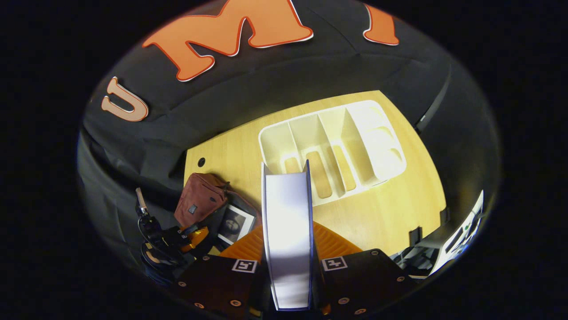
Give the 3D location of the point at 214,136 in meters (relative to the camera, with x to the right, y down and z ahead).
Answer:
(-0.368, -0.161, 0.672)

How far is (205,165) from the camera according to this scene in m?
0.626

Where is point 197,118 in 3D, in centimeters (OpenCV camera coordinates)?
(-34.2, -20.2, 45.2)

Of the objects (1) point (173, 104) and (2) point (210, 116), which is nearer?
(1) point (173, 104)

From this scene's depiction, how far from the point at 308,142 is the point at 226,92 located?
12.91 inches

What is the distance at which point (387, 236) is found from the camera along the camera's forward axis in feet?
1.011

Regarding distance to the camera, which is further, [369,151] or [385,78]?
[385,78]

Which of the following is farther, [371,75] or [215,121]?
[215,121]

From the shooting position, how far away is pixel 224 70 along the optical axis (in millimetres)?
273

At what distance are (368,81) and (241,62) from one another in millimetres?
480

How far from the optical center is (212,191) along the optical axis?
0.446 meters

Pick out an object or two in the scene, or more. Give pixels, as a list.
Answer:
- cream plastic slotted bookshelf (333, 147)

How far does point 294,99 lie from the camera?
1.698ft

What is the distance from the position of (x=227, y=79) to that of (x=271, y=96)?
0.600ft

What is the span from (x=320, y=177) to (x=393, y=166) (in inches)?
9.43

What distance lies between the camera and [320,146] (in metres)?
0.474

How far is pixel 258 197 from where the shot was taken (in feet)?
1.621

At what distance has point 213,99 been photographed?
1.253ft
